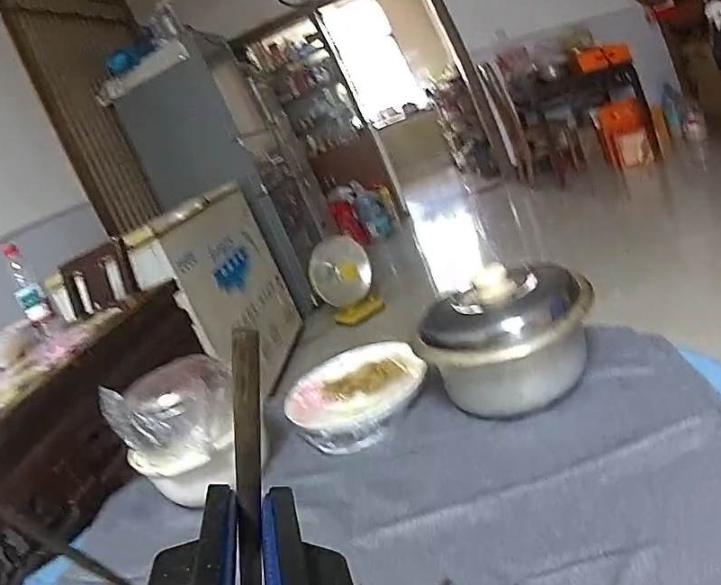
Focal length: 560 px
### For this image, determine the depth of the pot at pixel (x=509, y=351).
roughly 1.8 ft

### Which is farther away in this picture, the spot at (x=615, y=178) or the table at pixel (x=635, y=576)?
the spot at (x=615, y=178)

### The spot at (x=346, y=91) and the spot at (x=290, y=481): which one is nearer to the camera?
the spot at (x=290, y=481)

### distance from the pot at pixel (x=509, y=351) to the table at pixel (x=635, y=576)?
roughly 0.8 ft

